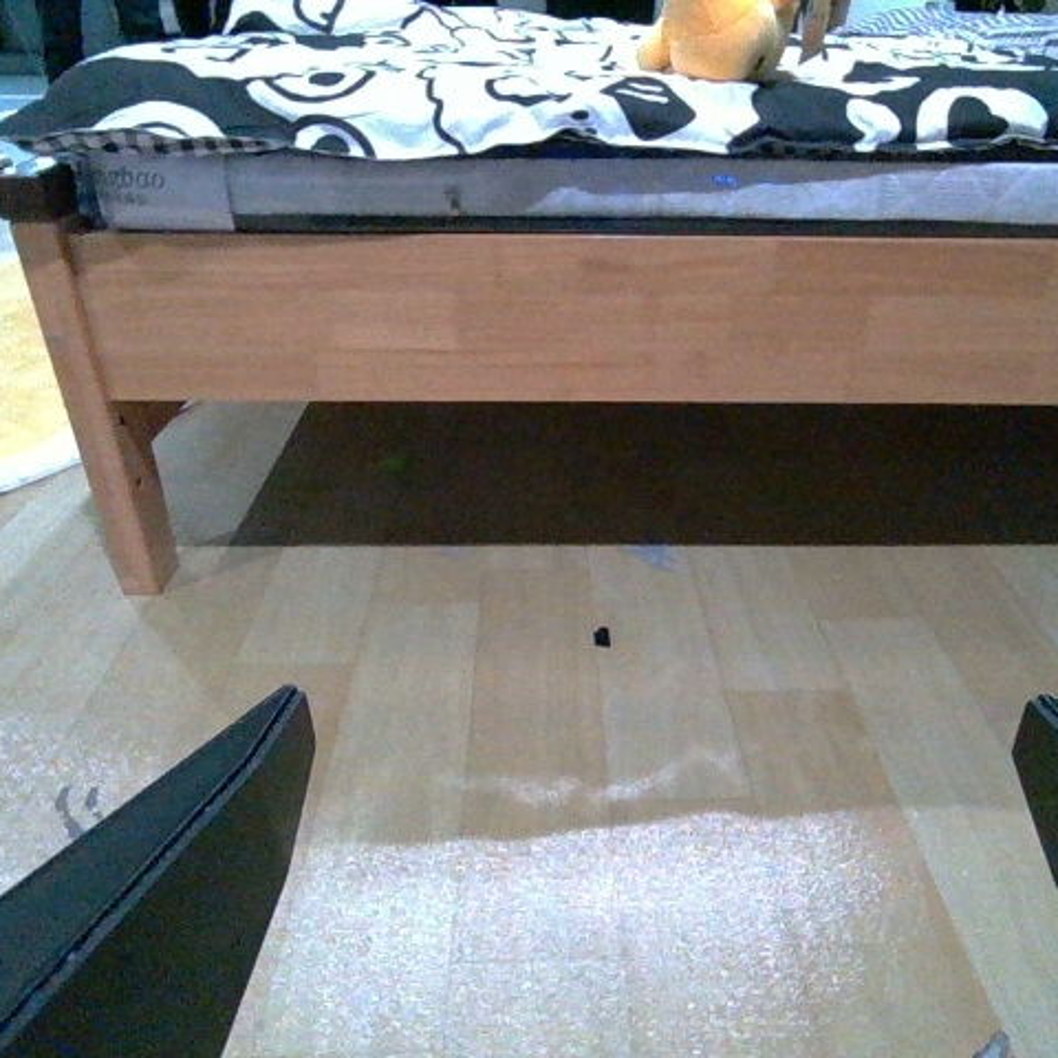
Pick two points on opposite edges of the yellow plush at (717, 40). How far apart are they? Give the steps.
Actual size ≈ 13.7 cm
Edges: (642, 40), (785, 40)
Apparent size = 785 - 642 = 143 px
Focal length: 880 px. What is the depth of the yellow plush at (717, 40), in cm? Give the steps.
Distance = focal length · actual size / apparent size = 880 · 13.7 / 143 = 84.3 cm
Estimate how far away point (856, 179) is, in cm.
78.7
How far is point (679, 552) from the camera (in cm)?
108.6
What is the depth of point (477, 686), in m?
0.880
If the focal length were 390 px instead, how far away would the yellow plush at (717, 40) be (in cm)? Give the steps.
Distance = focal length · actual size / apparent size = 390 · 13.7 / 143 = 37.4 cm
